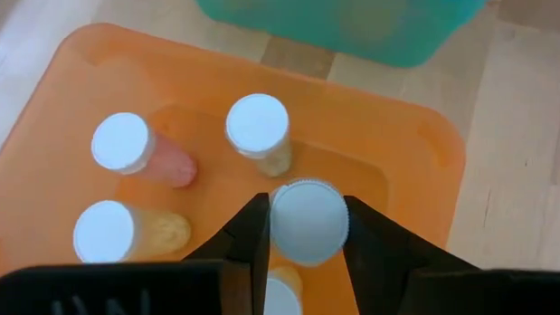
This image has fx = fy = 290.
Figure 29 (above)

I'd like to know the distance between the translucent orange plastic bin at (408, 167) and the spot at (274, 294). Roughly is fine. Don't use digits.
Four inches.

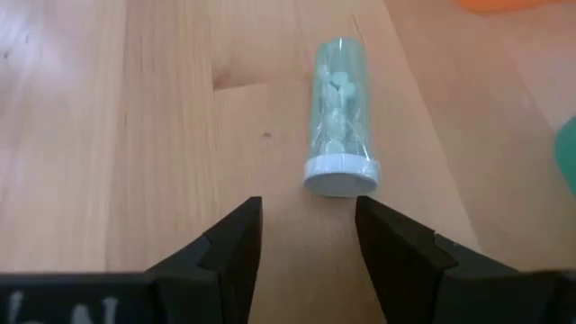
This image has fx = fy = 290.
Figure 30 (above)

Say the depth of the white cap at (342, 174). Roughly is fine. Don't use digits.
Four inches.

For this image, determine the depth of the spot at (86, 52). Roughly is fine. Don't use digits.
Six inches.

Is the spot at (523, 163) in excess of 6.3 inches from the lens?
No.

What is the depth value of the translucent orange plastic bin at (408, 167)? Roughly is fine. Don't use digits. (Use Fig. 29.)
Seven inches.

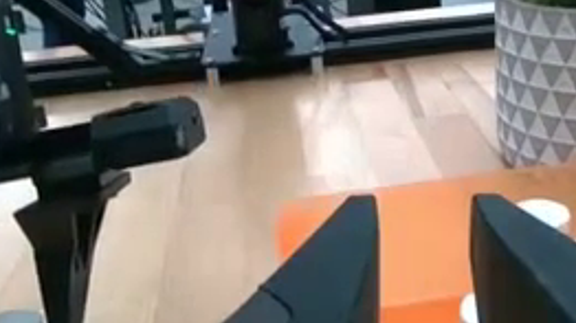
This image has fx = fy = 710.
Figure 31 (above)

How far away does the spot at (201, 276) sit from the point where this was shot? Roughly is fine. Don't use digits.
Seventeen inches.

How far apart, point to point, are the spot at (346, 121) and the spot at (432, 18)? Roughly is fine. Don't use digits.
Eleven inches.

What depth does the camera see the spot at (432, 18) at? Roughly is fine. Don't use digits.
Thirty-two inches.

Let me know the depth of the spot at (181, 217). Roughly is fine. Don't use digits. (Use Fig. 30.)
Five inches.

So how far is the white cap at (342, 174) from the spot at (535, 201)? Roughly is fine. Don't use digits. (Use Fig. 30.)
Three inches.

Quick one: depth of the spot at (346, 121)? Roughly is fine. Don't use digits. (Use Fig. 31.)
Twenty-four inches.

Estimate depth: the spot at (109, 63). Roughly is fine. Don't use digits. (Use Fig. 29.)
Six inches.

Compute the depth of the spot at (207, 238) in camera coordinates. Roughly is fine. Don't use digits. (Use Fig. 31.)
Nineteen inches.

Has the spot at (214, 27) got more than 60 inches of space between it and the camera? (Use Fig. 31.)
No.

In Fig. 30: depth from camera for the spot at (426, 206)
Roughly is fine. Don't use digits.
Five inches.

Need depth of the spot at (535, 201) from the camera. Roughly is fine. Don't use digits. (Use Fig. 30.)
Four inches.

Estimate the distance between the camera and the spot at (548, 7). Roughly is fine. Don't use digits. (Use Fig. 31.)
Seventeen inches.

